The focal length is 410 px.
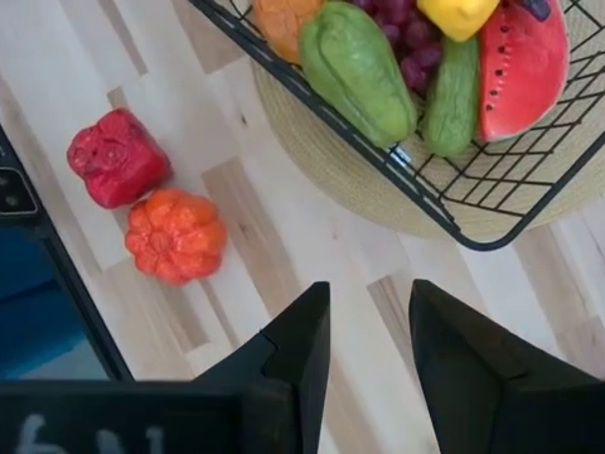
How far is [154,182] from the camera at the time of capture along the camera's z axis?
33.2 centimetres

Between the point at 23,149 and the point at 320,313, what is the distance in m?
0.400

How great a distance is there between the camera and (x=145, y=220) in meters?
0.321

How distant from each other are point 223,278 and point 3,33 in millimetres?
288

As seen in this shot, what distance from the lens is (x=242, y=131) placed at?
361 mm

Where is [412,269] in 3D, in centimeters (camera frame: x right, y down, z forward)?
(9.8, 3.7, 35.6)

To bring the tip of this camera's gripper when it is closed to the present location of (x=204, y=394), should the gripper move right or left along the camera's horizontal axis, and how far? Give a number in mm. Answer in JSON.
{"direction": "left", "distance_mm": 27}

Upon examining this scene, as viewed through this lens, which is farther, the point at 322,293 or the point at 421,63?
the point at 421,63

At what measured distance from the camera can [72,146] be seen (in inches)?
12.09

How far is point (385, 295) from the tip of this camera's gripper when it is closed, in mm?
262

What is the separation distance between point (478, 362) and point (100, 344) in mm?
399

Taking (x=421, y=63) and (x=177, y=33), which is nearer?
(x=421, y=63)

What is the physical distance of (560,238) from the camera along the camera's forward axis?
34.1 centimetres

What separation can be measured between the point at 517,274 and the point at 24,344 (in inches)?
46.81

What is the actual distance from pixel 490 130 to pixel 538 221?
0.109 m

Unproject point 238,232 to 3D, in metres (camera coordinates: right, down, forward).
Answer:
(-0.056, 0.005, 0.368)

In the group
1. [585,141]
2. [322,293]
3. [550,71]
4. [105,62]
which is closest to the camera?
[322,293]

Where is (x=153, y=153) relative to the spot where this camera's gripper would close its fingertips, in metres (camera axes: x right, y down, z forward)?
(-0.127, -0.073, 0.200)

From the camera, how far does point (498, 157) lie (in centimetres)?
34.1

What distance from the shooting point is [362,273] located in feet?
1.184

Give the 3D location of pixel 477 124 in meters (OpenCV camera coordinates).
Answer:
(0.136, -0.080, 0.308)

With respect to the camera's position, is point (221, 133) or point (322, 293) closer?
point (322, 293)

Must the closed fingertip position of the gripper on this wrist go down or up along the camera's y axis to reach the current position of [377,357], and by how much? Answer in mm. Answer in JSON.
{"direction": "down", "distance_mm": 99}

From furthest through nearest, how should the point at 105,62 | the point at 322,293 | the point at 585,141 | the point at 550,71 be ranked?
the point at 105,62, the point at 585,141, the point at 550,71, the point at 322,293

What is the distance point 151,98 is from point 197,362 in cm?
23.9

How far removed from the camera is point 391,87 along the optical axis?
0.263 meters

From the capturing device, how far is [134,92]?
368mm
